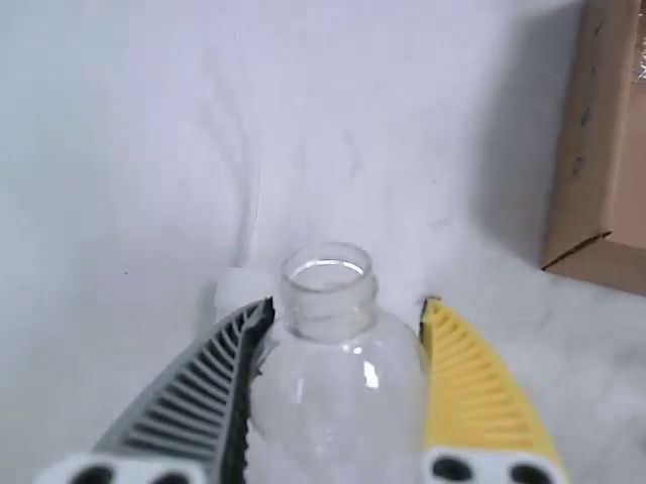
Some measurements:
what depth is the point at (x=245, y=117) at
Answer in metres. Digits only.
0.244
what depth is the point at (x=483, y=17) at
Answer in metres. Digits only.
0.249
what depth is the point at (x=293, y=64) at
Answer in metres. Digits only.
0.252
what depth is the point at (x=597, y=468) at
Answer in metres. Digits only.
0.168
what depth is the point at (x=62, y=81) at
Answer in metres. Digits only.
0.270
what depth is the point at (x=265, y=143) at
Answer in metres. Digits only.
0.236
